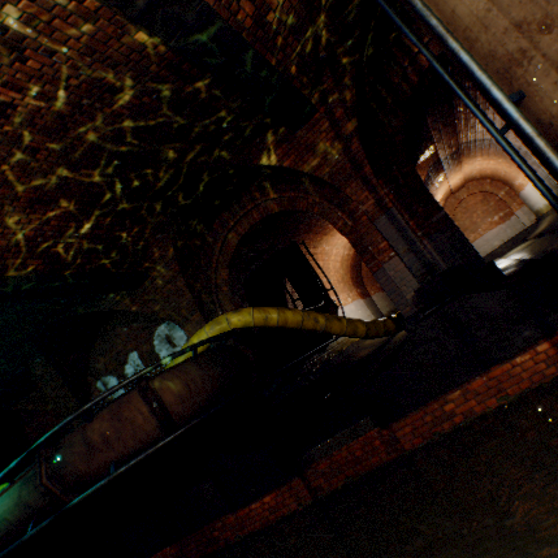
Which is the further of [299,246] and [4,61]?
[299,246]

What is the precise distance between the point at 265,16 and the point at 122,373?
9447 millimetres

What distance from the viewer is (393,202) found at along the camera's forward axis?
8.08 metres

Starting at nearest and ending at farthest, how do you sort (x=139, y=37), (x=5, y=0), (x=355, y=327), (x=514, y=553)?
(x=5, y=0)
(x=139, y=37)
(x=514, y=553)
(x=355, y=327)

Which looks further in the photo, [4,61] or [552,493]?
[552,493]

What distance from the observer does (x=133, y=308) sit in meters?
10.0

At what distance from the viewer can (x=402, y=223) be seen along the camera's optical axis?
26.0ft

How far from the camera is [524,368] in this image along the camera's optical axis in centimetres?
535

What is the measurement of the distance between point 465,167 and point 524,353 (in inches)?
712

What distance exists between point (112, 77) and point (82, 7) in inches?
38.8

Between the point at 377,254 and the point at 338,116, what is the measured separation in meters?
2.68

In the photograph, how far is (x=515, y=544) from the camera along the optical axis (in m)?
5.47

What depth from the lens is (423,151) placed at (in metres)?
14.2

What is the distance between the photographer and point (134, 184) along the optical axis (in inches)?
281

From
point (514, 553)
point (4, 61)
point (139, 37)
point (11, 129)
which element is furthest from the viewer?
point (514, 553)

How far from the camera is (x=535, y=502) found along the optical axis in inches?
211

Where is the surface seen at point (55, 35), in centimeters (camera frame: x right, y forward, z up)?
(-215, 416, 234)

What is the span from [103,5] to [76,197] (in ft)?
10.4

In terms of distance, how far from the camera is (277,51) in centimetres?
595

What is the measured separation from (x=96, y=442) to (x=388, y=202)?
6.46 m

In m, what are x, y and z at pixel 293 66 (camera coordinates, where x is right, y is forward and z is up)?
(0.23, 6.44, 3.21)

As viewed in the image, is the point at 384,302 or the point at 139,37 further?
the point at 384,302

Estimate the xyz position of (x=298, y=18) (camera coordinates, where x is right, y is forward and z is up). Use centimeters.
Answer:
(28, 582, 354)
